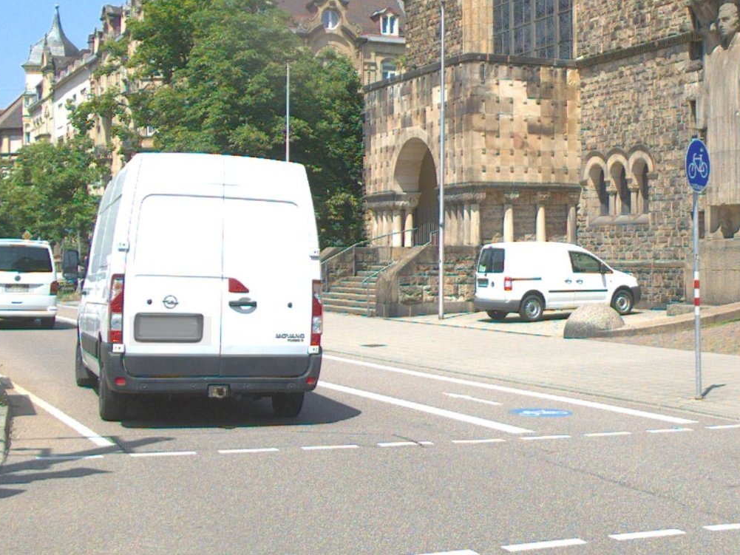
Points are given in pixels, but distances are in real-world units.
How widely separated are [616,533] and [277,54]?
3978 centimetres

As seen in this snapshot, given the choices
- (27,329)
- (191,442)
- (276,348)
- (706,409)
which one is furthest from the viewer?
(27,329)

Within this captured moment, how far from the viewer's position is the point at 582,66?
34.0m

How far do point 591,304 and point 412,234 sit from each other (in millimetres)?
14713

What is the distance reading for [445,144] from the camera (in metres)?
34.2

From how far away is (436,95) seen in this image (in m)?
34.7

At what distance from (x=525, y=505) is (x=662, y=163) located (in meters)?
24.3

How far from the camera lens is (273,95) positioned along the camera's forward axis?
4448 centimetres

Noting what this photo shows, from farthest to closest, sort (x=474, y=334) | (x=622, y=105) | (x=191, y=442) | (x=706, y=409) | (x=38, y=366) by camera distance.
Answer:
(x=622, y=105), (x=474, y=334), (x=38, y=366), (x=706, y=409), (x=191, y=442)

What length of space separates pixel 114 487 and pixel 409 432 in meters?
3.64

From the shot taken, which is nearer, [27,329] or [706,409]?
[706,409]

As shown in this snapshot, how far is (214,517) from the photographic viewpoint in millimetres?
7427

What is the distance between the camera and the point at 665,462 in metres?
9.63

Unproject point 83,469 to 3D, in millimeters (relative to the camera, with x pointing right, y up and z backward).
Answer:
(-2082, -1342, -9052)

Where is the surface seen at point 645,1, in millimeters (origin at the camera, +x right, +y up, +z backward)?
(7346, 7054, -31222)

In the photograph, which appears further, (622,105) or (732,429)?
(622,105)

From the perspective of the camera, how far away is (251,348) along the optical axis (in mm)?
11085

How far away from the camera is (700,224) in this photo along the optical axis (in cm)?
2975

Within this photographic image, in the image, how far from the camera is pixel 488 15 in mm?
40275

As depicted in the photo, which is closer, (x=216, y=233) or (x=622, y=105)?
(x=216, y=233)

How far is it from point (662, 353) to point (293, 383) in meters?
10.2

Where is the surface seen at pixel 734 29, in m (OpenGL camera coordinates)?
(8.66, 5.64, -27.63)

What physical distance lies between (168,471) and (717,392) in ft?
25.7
